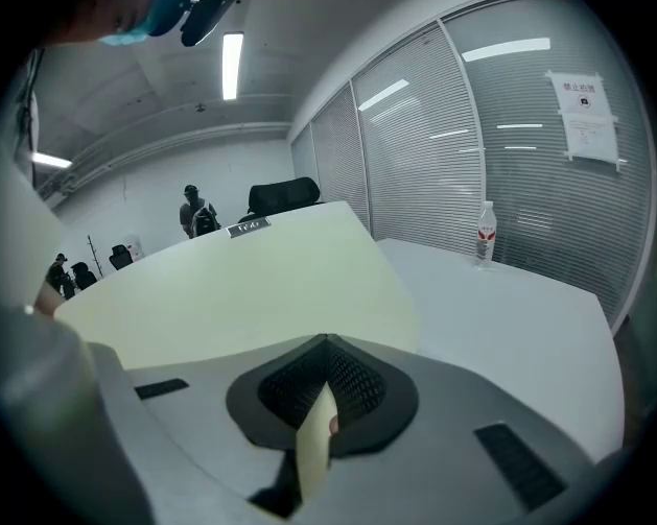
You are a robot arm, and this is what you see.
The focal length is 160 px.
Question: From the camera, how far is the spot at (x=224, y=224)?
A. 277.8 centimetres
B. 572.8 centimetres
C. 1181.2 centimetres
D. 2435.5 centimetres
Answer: A

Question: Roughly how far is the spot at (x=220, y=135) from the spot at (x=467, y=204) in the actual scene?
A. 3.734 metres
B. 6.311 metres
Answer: A

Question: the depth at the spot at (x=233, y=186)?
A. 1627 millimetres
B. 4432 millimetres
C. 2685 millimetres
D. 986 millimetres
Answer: C

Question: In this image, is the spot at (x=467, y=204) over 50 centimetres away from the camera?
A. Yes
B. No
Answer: A

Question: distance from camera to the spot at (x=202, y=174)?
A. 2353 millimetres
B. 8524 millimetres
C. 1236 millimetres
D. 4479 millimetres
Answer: A

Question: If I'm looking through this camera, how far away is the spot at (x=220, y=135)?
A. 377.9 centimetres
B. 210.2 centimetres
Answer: B

